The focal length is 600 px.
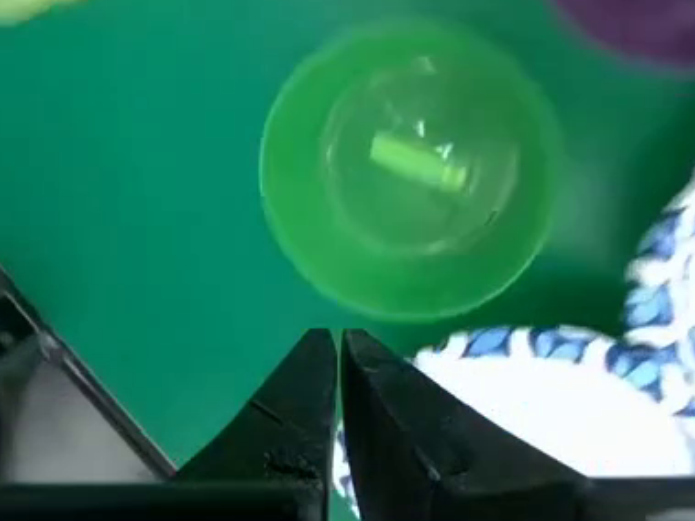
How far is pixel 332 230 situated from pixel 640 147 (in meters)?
0.140

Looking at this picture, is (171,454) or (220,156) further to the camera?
(171,454)

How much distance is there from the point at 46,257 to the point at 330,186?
0.213 m

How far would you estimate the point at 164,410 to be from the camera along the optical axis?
38.4cm

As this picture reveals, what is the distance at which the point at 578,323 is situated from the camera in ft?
0.930

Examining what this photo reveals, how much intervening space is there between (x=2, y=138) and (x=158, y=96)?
0.129m

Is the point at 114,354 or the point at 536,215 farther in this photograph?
the point at 114,354

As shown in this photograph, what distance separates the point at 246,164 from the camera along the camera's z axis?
1.035 ft

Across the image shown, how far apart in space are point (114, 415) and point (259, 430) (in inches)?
14.98

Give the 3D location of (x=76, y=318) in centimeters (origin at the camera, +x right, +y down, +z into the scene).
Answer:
(-18.6, 3.9, 38.9)

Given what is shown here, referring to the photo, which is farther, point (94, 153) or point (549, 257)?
point (94, 153)

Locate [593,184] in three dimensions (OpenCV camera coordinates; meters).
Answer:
(0.104, -0.032, 0.266)

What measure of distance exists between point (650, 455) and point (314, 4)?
0.237 meters

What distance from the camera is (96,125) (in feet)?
1.116

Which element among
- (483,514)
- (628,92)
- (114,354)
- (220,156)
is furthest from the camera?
(114,354)

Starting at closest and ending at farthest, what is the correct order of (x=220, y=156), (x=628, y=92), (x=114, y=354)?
(x=628, y=92)
(x=220, y=156)
(x=114, y=354)

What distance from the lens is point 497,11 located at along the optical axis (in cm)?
25.9

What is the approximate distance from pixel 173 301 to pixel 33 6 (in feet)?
0.614

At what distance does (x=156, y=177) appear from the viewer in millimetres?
337

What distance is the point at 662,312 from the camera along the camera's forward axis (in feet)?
0.689

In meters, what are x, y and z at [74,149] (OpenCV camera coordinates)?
(-0.169, -0.068, 0.351)

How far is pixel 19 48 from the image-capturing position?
34.2 cm

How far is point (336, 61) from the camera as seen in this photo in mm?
286
